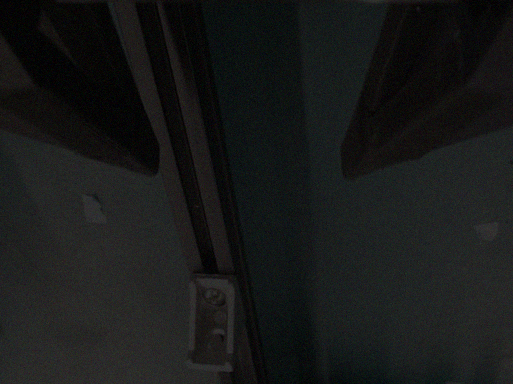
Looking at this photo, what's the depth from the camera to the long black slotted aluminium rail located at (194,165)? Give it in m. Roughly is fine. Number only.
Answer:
0.19
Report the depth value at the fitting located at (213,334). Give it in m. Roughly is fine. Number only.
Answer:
0.23
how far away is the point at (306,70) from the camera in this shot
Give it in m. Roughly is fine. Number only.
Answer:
0.20
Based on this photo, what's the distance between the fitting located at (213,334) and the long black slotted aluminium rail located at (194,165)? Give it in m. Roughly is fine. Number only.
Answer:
0.08
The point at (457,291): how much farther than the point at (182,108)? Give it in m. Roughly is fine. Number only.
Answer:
0.08
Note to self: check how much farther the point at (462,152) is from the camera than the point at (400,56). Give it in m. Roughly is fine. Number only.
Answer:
0.08
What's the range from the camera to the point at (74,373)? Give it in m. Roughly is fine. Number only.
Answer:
0.38
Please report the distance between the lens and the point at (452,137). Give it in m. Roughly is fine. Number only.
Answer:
0.12
